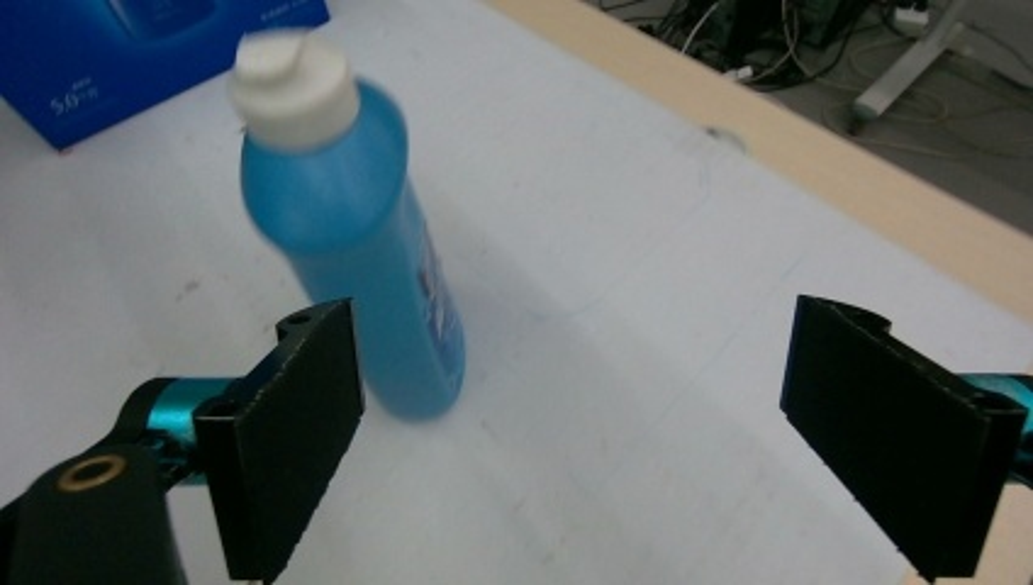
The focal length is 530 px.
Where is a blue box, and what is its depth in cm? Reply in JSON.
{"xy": [101, 57], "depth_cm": 38.3}
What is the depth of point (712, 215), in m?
0.349
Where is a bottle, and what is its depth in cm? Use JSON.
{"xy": [332, 203], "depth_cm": 14.9}
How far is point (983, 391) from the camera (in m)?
0.065
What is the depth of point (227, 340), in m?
0.312
